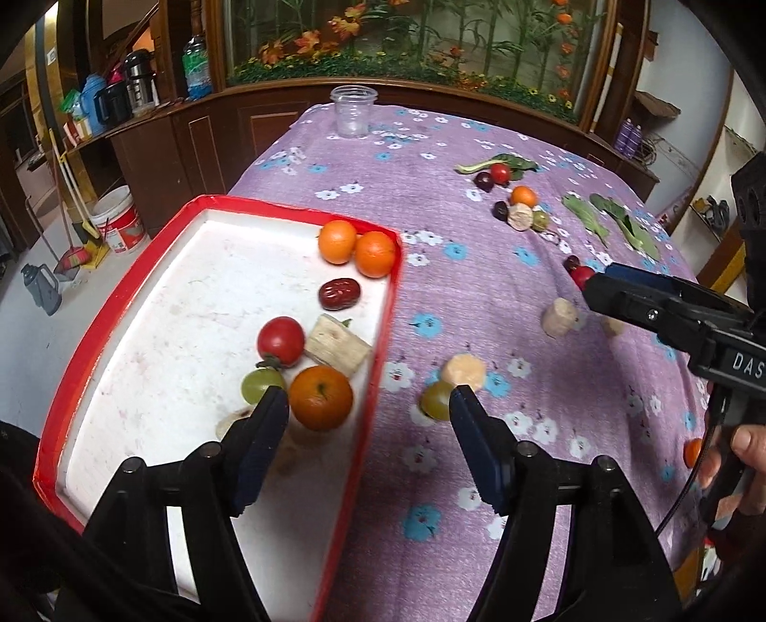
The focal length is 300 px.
Query: I'm curious how wide the orange located at (320, 394) is.
A. 0.03 m
B. 0.07 m
C. 0.24 m
D. 0.12 m
Result: A. 0.03 m
Query: How wide must the gripper open to fit around the red date located at (339, 294)?
A. 0.03 m
B. 0.02 m
C. 0.01 m
Result: A. 0.03 m
Query: Of the red round fruit located at (280, 338) and the red date located at (339, 294), which lies nearer to the camera?
A. the red round fruit
B. the red date
Result: A. the red round fruit
Query: Compute the norm of the vector from the orange located at (320, 394) to the green fruit located at (256, 381).
A. 0.04 m
B. 0.01 m
C. 0.02 m
Result: A. 0.04 m
